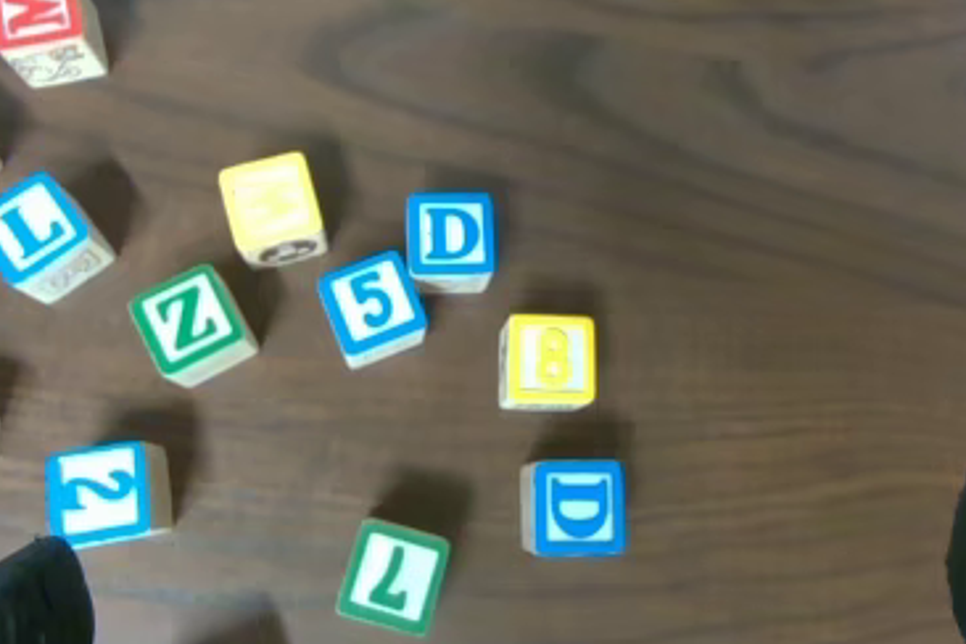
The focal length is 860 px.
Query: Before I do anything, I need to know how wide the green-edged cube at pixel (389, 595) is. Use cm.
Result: Best guess: 3.0cm.
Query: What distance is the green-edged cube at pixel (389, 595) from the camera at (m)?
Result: The camera is 0.274m from the green-edged cube at pixel (389, 595).
